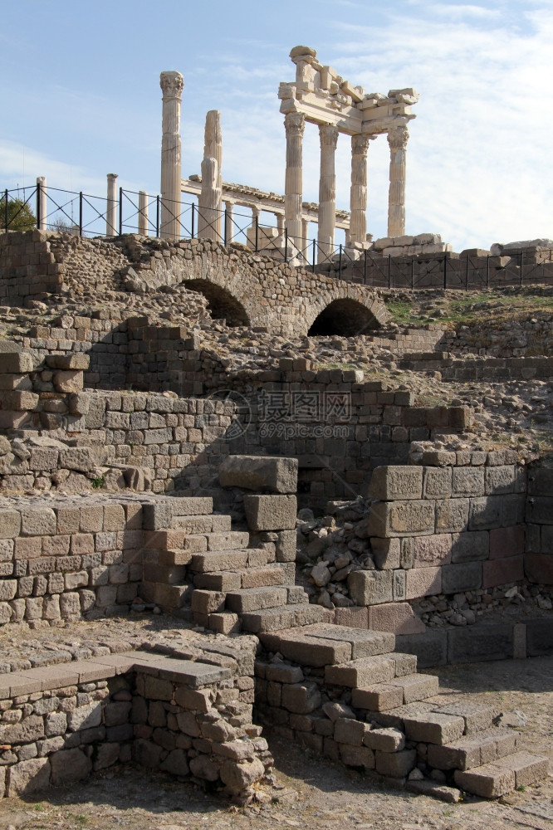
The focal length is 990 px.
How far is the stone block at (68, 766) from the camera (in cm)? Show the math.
Edges: (51, 766), (91, 766)
True size ≈ 30.3 cm
Size in the image = 91 - 51 = 40 px
Depth = focal length * true size / size in the image = 990 * 30.3 / 40 = 749.9 cm
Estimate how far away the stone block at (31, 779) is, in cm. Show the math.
Edges: (7, 780), (50, 770)
True size ≈ 32.0 cm
Size in the image = sqrt((50 - 7)^2 + (780 - 770)^2) = 44 px
Depth = focal length * true size / size in the image = 990 * 32.0 / 44 = 720.0 cm
